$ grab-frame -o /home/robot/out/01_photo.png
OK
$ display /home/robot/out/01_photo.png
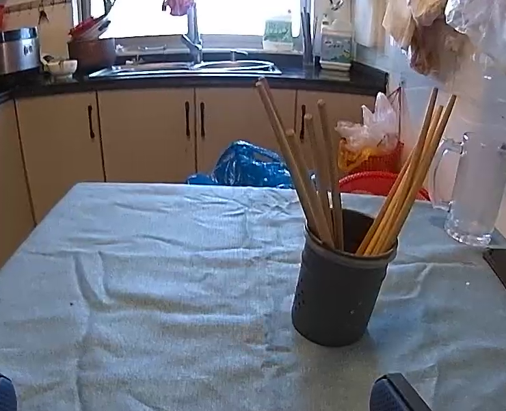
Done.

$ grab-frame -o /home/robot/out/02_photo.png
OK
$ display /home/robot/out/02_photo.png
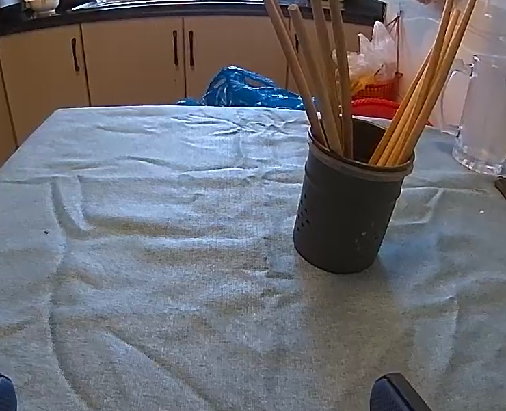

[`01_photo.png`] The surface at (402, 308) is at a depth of 0.422 m.
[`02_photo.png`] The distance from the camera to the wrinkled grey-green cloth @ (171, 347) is 0.256 m.
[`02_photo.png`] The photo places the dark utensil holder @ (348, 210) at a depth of 0.299 m.
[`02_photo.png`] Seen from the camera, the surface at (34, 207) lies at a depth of 0.377 m.
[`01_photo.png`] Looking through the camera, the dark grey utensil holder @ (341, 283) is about 0.332 m away.
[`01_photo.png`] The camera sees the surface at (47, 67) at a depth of 1.563 m.
